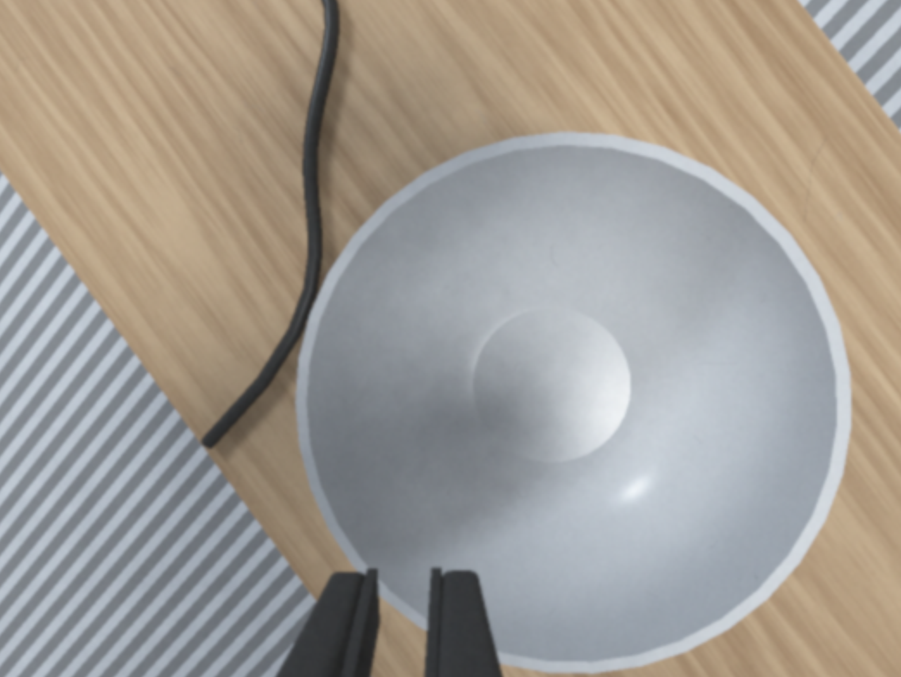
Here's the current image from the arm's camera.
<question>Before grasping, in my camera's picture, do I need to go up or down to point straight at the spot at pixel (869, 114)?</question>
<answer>Move the hand up.</answer>
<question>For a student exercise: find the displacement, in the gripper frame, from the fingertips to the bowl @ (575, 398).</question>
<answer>Approximately 50 millimeters to the right, 5 millimeters up and 98 millimeters forward.</answer>
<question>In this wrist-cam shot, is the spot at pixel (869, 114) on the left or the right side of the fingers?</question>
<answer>I'm going with right.</answer>
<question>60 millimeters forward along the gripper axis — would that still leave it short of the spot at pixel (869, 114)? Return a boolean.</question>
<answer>True</answer>
